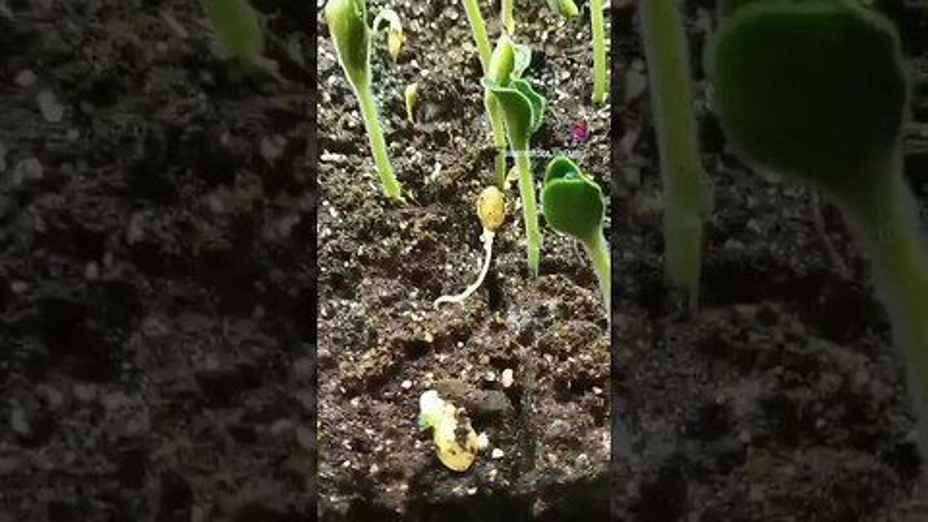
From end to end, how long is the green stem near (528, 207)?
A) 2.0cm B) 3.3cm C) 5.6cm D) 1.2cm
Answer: B
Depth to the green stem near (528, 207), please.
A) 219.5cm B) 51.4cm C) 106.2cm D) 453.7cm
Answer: B
